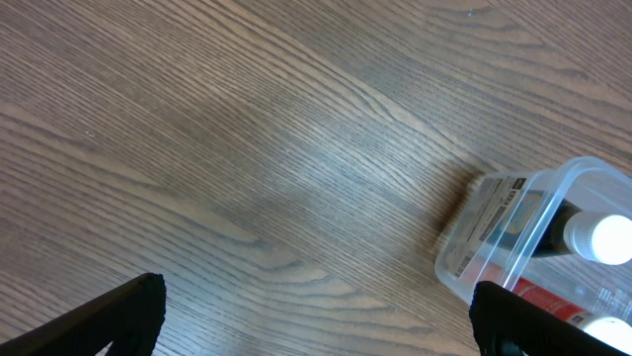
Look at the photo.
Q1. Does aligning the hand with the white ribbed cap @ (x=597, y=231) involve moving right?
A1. Yep

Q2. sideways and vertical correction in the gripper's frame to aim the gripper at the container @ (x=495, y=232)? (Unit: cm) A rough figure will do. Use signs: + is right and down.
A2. (13, 6)

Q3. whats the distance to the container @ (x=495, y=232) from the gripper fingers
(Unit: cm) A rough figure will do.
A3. 18

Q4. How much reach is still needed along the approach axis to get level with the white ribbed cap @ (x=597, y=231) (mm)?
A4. 80

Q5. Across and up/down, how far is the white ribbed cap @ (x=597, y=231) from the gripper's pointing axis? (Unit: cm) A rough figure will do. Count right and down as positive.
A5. (16, 4)

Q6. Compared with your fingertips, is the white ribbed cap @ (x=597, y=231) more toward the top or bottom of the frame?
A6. Top

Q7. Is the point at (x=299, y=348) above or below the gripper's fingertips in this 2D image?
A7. Below

